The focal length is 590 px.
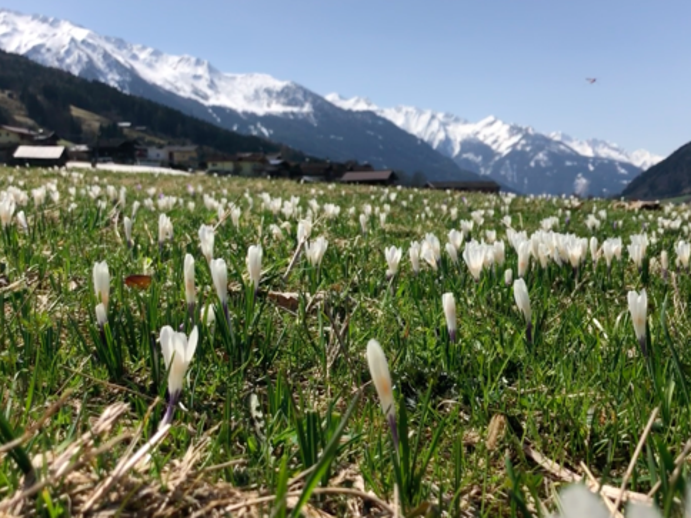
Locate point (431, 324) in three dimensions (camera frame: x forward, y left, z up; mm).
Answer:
(3096, -458, -348)

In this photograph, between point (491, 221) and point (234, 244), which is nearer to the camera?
point (234, 244)

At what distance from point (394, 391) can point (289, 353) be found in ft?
1.89

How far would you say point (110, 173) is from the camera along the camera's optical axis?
2052 centimetres

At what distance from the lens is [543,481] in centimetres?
180

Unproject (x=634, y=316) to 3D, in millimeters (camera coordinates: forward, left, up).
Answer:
(2216, -1120, -221)

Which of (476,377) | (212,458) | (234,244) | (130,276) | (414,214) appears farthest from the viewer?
(414,214)

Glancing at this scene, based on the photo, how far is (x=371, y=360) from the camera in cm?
149

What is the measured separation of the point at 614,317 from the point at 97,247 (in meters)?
3.76

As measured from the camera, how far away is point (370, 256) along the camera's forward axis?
5204 millimetres

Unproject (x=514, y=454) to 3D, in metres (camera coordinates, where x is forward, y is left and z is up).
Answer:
(1.98, -0.58, -0.67)

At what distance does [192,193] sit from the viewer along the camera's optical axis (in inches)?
487

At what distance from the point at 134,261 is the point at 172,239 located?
65 cm

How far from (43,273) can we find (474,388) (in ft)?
9.65

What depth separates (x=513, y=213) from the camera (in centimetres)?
1148

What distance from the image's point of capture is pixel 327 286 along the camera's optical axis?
3.89 metres

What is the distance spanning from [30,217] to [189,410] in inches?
193

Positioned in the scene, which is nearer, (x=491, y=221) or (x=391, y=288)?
(x=391, y=288)

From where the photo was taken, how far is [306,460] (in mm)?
1582

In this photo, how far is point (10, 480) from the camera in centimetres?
149

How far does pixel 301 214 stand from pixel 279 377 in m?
5.81

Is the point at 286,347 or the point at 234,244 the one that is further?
the point at 234,244

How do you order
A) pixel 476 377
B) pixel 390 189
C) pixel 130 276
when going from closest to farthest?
pixel 476 377 < pixel 130 276 < pixel 390 189
